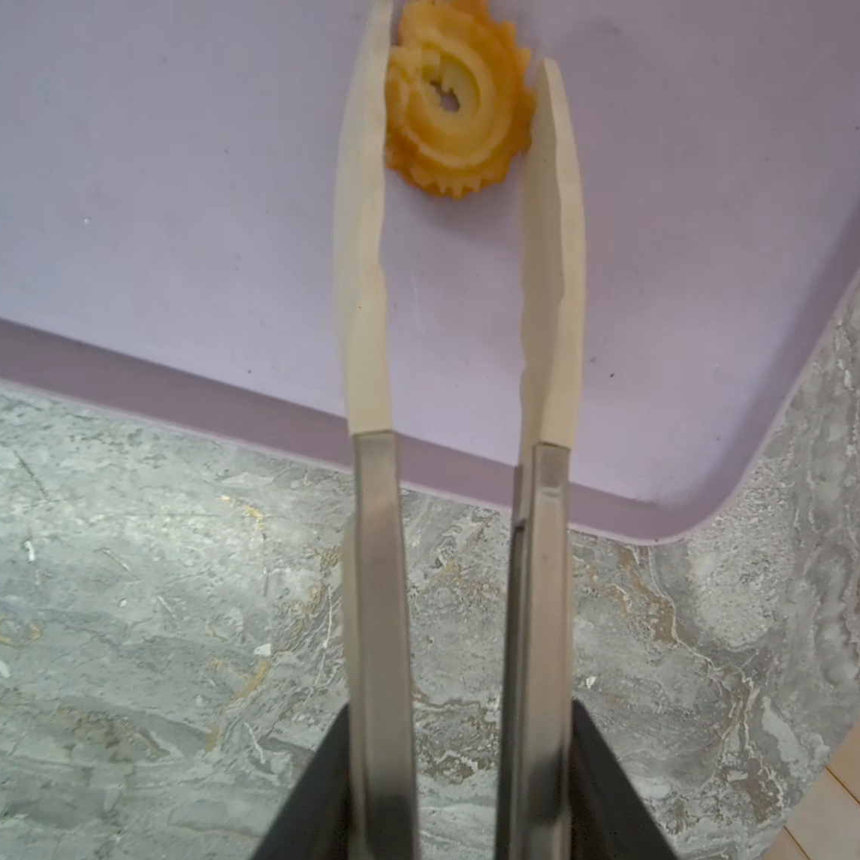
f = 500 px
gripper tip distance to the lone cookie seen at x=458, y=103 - 13.0 centimeters
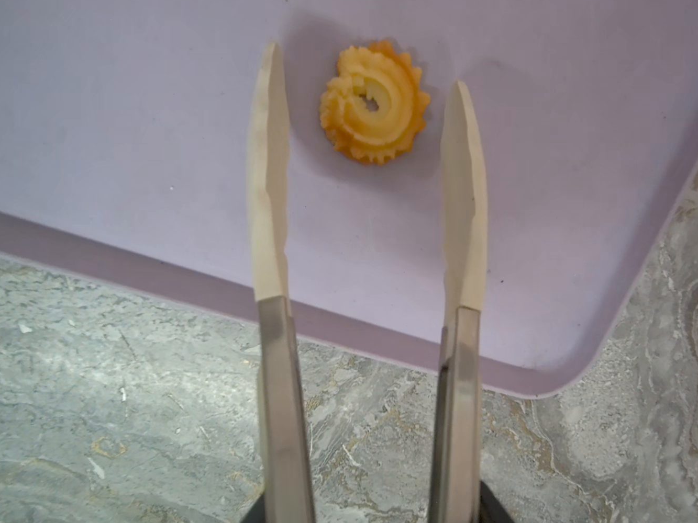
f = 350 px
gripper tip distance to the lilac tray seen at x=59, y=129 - 16.6 centimeters
